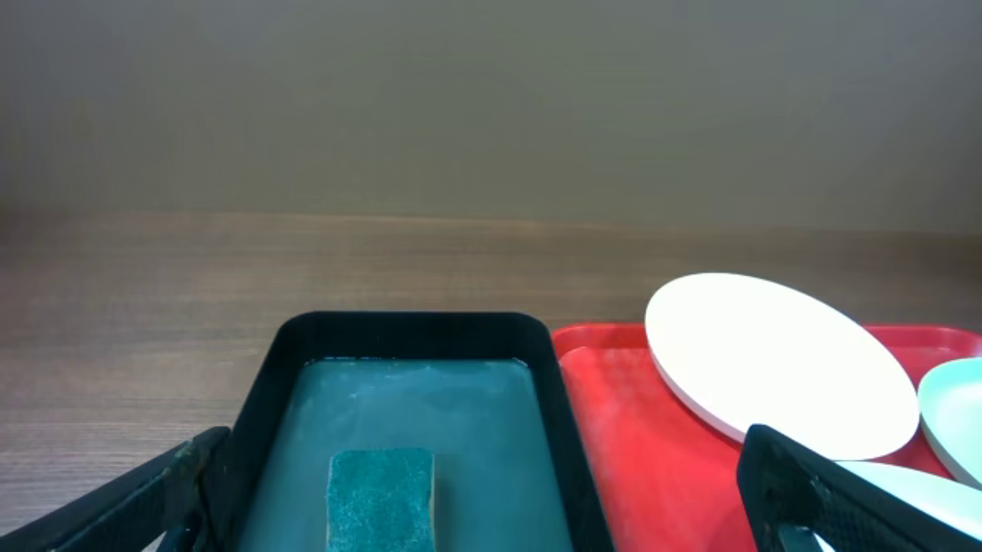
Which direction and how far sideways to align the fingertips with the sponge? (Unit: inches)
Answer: left 2.1 inches
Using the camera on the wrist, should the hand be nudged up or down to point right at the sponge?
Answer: down
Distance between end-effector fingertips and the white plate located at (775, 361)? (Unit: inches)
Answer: approximately 14.6 inches
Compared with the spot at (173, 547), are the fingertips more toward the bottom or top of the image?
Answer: top
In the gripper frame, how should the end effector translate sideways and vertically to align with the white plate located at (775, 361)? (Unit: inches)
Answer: right 8.8 inches, down 6.3 inches
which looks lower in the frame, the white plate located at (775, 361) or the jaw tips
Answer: the jaw tips
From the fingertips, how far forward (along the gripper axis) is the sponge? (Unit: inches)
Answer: approximately 4.0 inches
